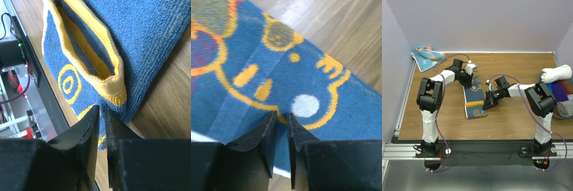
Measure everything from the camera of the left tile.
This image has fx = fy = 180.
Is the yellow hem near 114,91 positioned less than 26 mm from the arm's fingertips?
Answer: No
